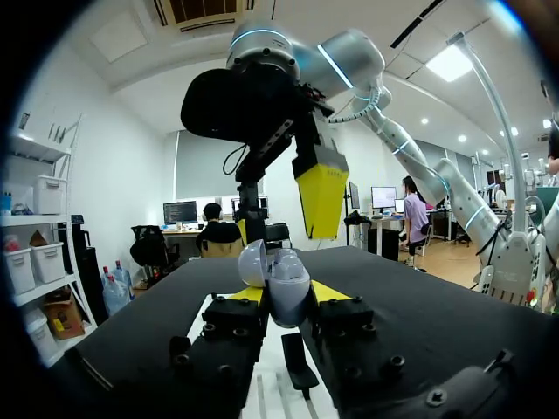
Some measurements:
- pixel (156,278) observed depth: 171 cm
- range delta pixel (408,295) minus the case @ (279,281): 17 cm
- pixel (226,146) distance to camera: 276 cm
